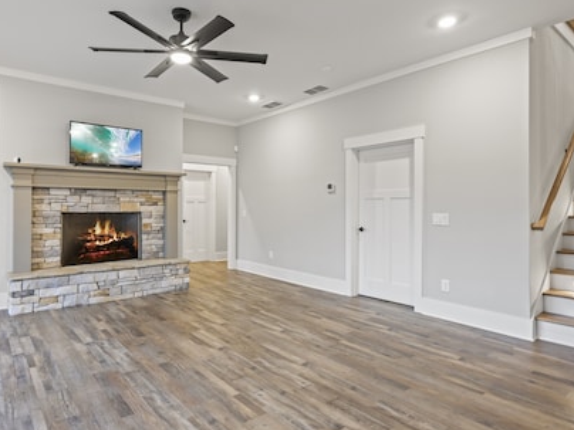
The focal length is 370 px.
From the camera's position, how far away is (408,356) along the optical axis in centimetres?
320

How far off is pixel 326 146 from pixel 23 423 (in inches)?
183

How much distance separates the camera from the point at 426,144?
442 cm

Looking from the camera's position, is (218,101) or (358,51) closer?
(358,51)

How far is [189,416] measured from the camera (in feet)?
7.18

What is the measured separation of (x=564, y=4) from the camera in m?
3.20

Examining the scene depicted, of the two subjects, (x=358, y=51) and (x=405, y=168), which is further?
(x=405, y=168)

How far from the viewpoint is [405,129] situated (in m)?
4.58

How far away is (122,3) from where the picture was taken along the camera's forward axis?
2.89m

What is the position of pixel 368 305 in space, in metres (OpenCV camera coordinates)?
(1.00, 1.14, 4.75)

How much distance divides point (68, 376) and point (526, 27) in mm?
4938

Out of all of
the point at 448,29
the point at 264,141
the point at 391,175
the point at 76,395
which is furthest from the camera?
the point at 264,141

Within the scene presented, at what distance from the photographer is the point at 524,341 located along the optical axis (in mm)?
3658

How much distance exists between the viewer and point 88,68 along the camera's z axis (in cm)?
426

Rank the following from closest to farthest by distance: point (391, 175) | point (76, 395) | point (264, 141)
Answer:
point (76, 395)
point (391, 175)
point (264, 141)

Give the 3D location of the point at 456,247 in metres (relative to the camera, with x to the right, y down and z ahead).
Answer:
(1.82, 0.35, 4.17)

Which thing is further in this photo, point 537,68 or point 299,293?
point 299,293

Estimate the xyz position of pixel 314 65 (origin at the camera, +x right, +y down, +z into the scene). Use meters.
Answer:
(0.31, -1.80, 4.40)

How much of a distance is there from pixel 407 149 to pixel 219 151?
3.51m

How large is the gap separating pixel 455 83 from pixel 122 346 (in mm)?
4332

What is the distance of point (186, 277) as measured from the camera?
5.43m

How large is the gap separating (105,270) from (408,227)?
12.9 feet

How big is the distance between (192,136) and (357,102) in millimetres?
3021
